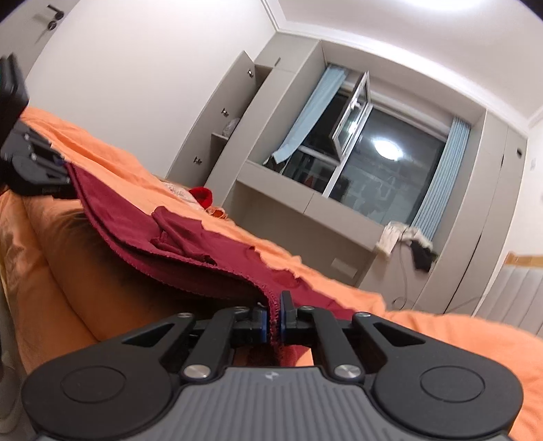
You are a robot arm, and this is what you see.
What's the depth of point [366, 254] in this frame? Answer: 2.35 meters.
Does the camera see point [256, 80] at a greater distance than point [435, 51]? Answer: Yes.
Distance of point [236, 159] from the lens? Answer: 2.29 meters.
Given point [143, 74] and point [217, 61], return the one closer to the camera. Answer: Point [143, 74].
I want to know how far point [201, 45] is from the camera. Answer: 1.78 meters.
